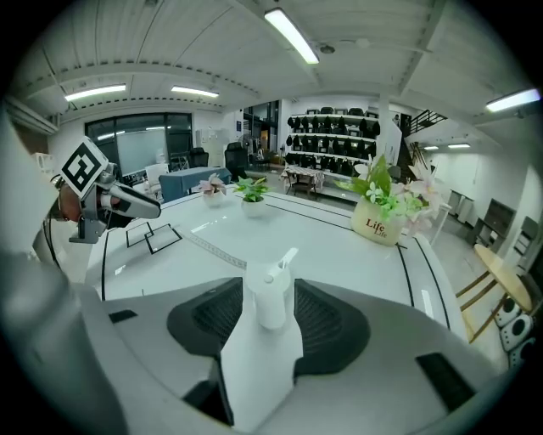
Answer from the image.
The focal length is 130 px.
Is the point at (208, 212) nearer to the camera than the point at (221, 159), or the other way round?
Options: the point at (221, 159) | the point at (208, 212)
the point at (208, 212)
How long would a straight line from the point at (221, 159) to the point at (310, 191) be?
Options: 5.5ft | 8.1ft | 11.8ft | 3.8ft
11.8ft
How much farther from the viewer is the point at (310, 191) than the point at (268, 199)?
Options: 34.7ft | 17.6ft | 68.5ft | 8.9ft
8.9ft
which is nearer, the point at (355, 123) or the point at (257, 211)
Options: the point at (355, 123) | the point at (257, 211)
the point at (257, 211)
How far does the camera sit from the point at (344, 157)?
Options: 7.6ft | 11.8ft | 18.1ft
7.6ft
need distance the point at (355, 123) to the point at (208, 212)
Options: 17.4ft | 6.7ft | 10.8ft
10.8ft
